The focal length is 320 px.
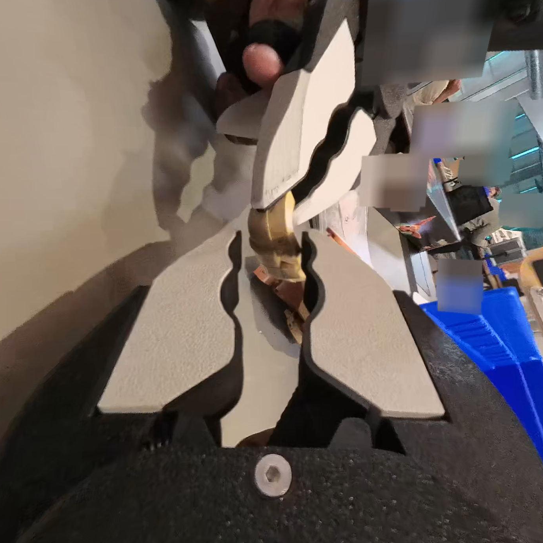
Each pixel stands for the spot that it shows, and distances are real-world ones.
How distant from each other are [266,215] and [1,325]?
0.315ft

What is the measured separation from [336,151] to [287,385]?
14.2 cm

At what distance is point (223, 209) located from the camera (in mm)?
203

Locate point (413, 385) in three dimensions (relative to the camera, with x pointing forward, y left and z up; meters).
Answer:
(0.070, -0.031, -0.024)

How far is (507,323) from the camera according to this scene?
0.25 m

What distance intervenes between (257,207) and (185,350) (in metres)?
0.07

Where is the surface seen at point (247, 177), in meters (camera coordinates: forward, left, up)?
(0.236, 0.018, 0.072)

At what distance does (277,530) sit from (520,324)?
0.29 m

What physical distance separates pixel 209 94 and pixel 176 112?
5.0 cm

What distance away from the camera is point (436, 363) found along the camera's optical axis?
7.4 cm

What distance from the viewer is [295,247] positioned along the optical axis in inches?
5.14

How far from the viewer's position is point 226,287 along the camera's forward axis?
97mm

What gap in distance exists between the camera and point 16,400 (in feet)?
0.33

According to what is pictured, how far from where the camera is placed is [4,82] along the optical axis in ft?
0.40

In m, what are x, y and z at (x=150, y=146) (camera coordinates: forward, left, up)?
(0.170, 0.066, 0.069)

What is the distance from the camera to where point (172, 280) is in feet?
0.32

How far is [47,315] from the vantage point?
11.3 cm
